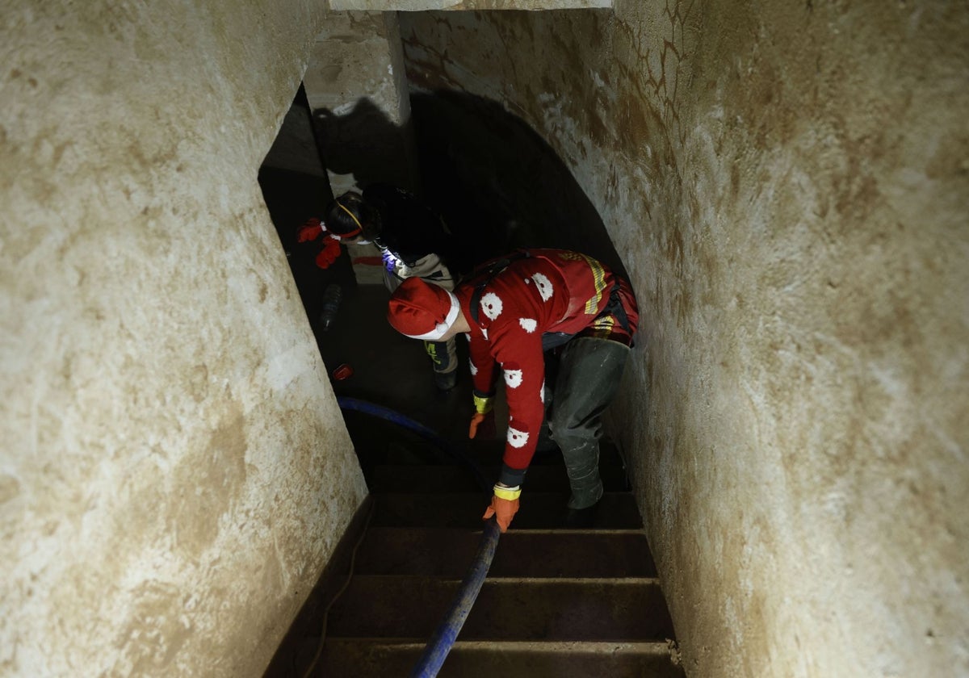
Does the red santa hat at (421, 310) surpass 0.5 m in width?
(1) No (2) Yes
(1) No
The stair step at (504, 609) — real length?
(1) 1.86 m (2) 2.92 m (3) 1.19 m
(3) 1.19 m
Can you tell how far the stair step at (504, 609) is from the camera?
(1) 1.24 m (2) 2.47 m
(2) 2.47 m
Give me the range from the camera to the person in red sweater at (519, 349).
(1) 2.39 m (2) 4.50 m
(1) 2.39 m
